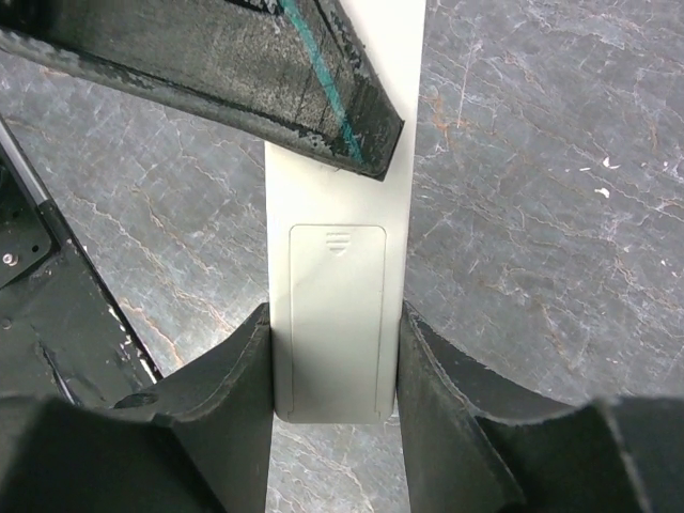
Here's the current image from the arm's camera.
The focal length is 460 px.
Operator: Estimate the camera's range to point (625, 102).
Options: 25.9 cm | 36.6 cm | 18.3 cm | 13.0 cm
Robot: 36.6 cm
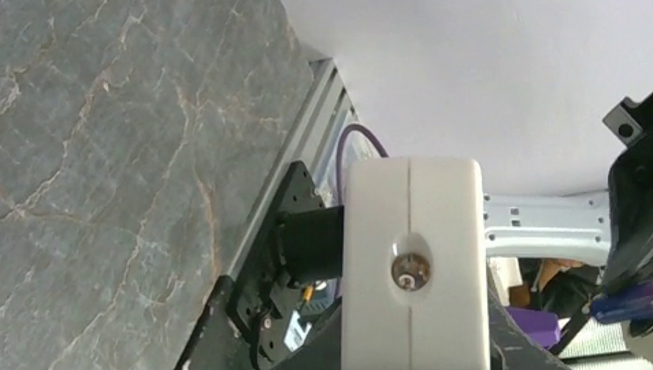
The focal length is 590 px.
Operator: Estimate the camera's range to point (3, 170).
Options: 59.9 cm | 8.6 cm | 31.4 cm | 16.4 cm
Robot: 31.4 cm
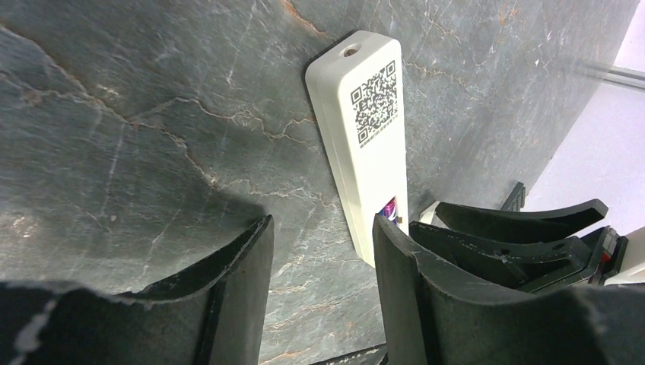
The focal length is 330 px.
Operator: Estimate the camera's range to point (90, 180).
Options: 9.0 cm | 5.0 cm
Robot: 9.0 cm
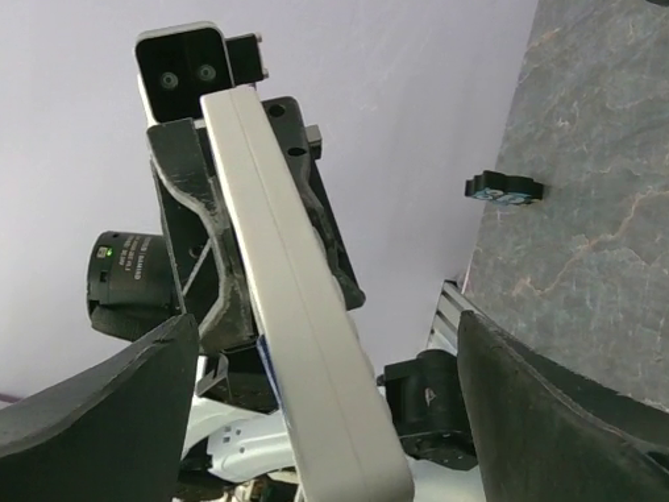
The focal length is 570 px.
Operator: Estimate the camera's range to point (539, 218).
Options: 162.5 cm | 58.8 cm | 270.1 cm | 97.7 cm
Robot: 58.8 cm
